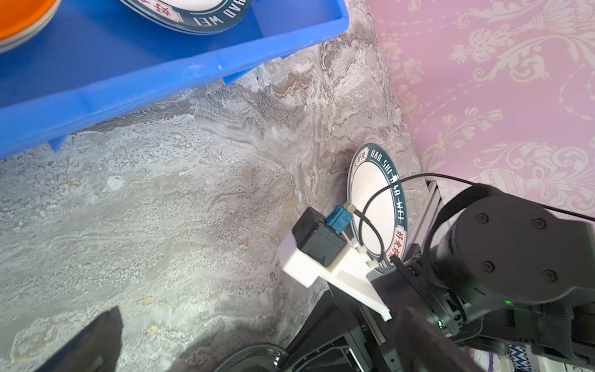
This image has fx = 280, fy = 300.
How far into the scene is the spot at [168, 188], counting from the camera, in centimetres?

About 21.6 centimetres.

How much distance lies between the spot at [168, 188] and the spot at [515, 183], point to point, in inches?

Looks like 27.2 inches.

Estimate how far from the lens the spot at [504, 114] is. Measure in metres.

0.600 metres from the camera.

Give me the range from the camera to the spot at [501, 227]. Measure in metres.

It's about 0.192 metres away.

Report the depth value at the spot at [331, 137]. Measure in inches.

16.0 inches or so.

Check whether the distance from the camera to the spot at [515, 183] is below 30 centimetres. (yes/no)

no

